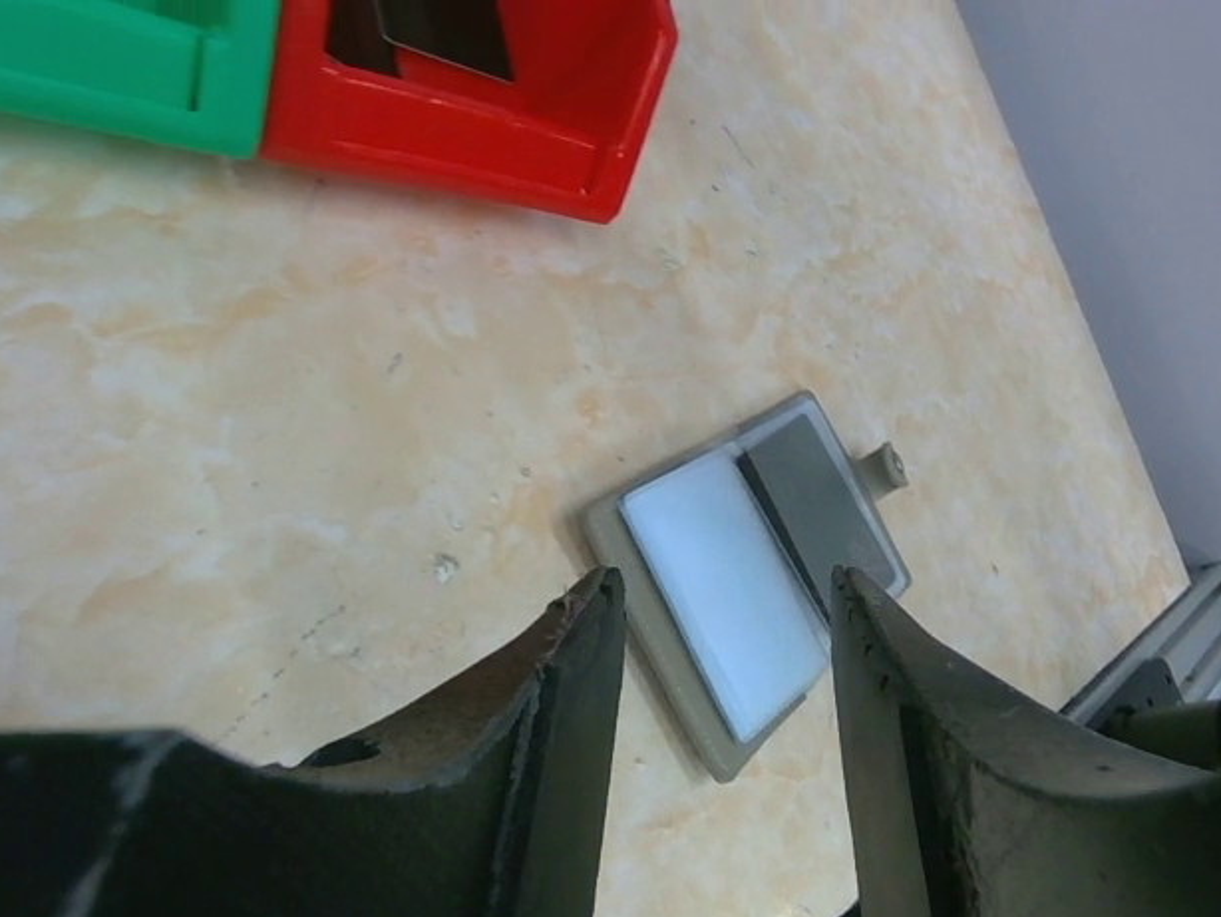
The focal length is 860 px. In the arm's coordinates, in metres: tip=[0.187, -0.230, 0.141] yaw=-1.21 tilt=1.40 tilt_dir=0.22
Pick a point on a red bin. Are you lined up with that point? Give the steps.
Red bin: at (480, 114)
Where the gripper would land if lowered vertically: (419, 710)
Error right in the image ≈ -0.033 m (measured in the arm's xy plane; from this camera angle, the point appears right of the landing spot)
Error up in the image ≈ 0.164 m
Image right, in the arm's axes = (cos(yaw), sin(yaw)) = (cos(-1.21), sin(-1.21)) = (0.353, -0.936)
Image up, in the arm's axes = (-sin(yaw), cos(yaw)) = (0.936, 0.353)
Move = error right × image right + error up × image up = -0.033 × (0.353, -0.936) + 0.164 × (0.936, 0.353) = (0.142, 0.089) m
Target = tip + move = (0.187, -0.230) + (0.142, 0.089) = (0.329, -0.141) m
Length of the move = √(0.142² + 0.089²) = 0.168 m
Lined up (within 0.02 m)? 0.168 ≥ 0.02, so no
